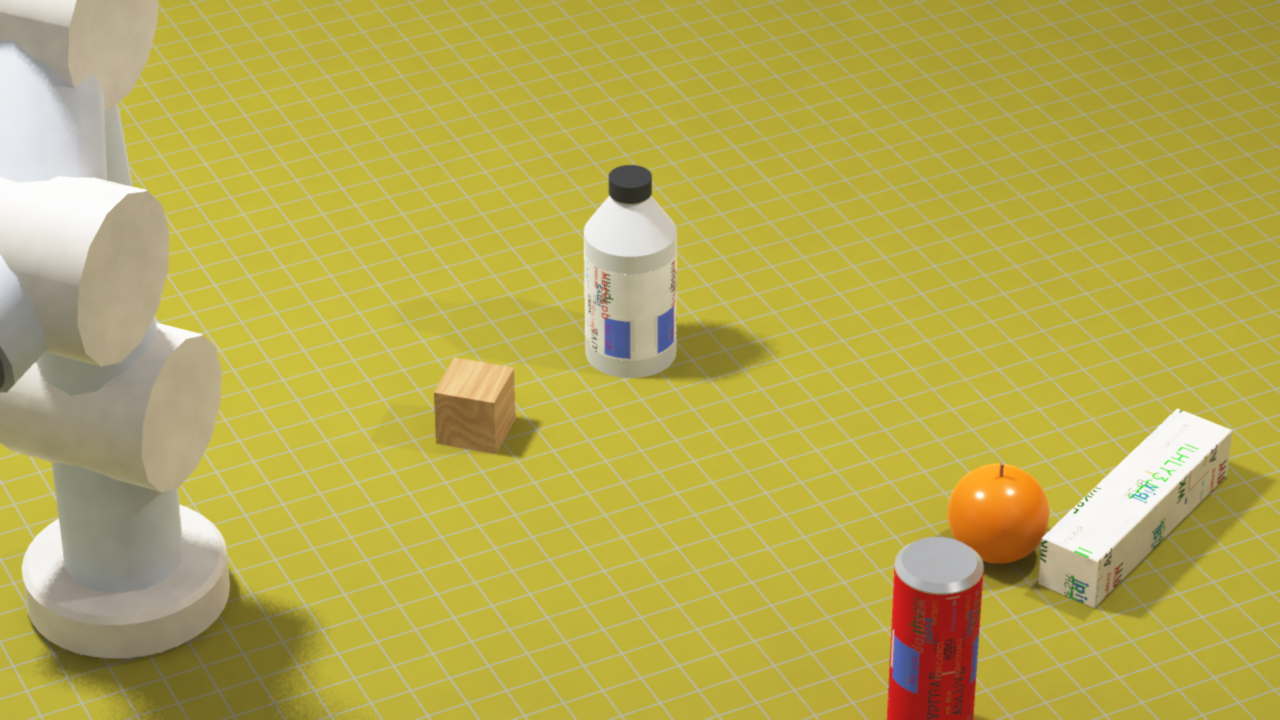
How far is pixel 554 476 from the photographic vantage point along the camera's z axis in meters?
2.39

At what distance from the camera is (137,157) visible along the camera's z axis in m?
2.73

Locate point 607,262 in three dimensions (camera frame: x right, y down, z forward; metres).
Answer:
(-0.022, -0.067, 2.433)

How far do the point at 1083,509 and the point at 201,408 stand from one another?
57.4 cm

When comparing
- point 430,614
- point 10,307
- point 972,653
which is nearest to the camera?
point 10,307

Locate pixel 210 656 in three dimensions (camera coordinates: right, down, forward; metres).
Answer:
(-0.272, 0.188, 2.235)

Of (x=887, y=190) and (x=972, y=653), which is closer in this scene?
(x=972, y=653)

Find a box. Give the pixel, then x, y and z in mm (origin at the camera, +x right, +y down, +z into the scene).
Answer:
(1134, 508), at (322, 97, 2295)

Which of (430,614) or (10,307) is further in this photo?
(430,614)

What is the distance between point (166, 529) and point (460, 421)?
259 mm

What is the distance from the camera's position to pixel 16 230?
1.91 metres

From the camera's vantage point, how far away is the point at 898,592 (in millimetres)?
2099

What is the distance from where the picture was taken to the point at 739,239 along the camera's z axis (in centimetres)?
263.1

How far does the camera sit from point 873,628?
2.26 meters

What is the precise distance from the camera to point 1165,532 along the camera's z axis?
2.33m

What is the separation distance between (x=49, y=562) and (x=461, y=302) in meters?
0.43

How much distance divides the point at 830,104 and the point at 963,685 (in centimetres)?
77.5

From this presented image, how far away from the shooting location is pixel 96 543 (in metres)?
2.21
